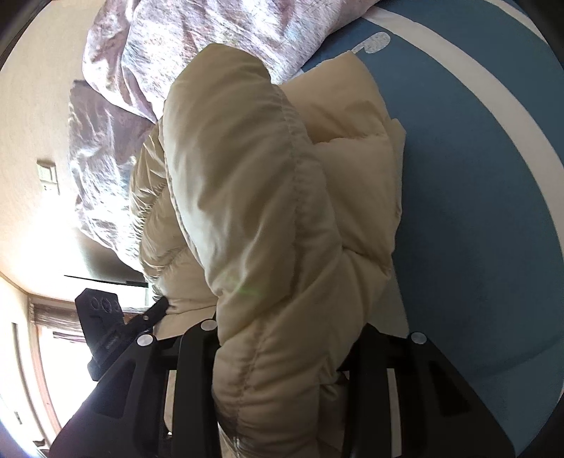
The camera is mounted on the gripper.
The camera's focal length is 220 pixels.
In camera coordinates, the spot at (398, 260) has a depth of 12.0 cm.
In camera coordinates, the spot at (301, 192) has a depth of 6.9 cm.
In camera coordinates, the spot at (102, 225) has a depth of 50.8 cm.
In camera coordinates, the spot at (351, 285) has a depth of 7.4 cm.
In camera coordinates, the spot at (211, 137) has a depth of 6.5 cm.
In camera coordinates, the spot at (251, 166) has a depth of 6.5 cm.
